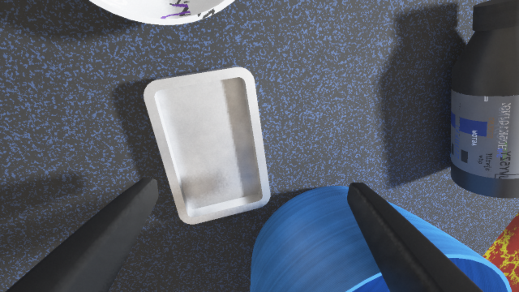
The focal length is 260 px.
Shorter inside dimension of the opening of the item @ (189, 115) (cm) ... 4.6
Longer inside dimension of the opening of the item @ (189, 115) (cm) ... 7.6
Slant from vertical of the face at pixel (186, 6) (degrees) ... 36
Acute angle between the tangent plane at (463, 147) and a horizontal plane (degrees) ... 86
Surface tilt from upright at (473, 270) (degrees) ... 3
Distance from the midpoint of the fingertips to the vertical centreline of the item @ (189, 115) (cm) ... 1.9
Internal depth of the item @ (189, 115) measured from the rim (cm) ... 0.9
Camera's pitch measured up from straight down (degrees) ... 23
